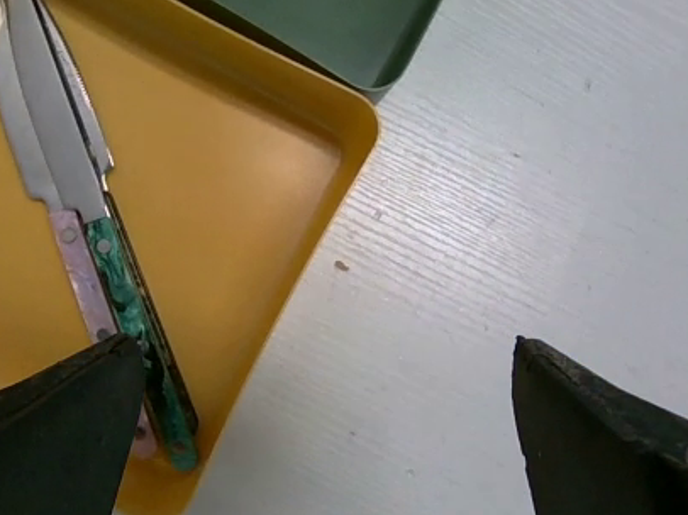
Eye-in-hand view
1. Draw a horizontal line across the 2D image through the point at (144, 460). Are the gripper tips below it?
No.
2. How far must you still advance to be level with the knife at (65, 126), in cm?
Approximately 15.2 centimeters.
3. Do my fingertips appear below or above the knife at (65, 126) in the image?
Below.
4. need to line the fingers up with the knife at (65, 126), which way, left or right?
Left.
